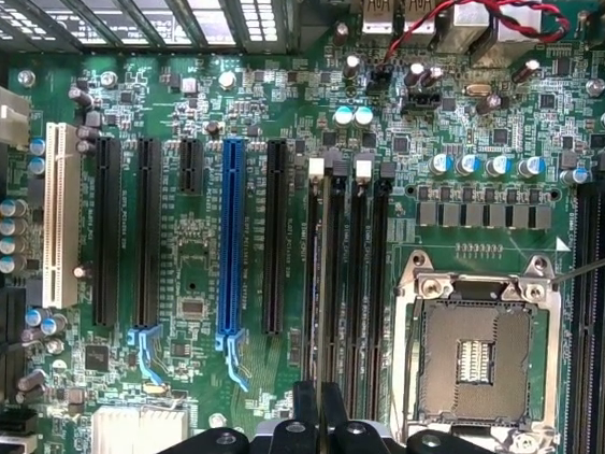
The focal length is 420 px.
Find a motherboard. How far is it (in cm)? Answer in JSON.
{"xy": [242, 227], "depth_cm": 20.2}
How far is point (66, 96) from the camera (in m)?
0.21
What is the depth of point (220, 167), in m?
0.20
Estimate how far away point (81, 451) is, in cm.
21.1
